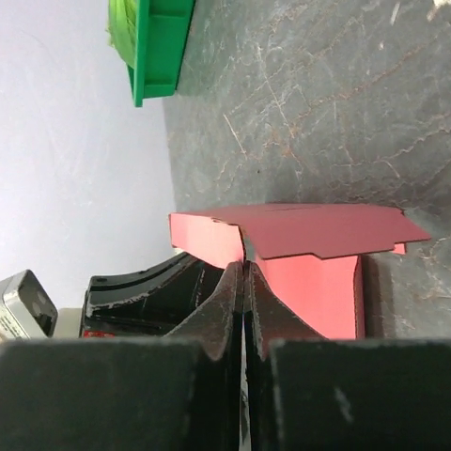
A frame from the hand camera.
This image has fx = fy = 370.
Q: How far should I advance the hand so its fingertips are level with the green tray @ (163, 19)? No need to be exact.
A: Looks like 35cm.
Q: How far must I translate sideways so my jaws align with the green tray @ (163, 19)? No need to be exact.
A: 9cm left or so.
